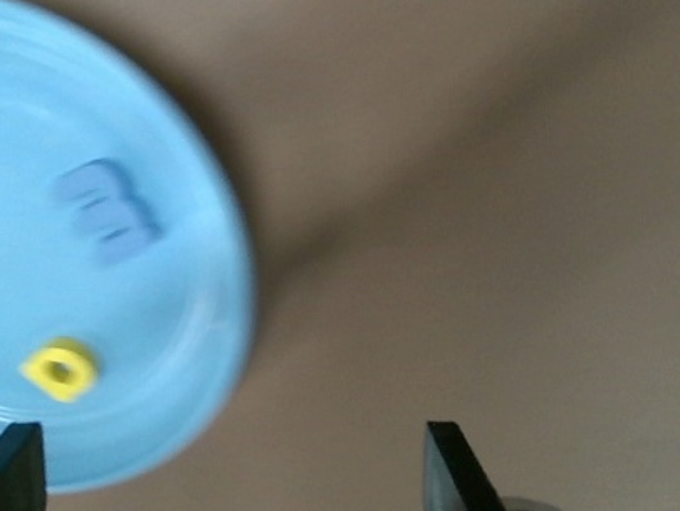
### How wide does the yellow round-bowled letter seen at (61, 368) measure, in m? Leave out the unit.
0.024

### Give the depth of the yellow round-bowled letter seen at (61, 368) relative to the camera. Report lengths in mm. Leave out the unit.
261

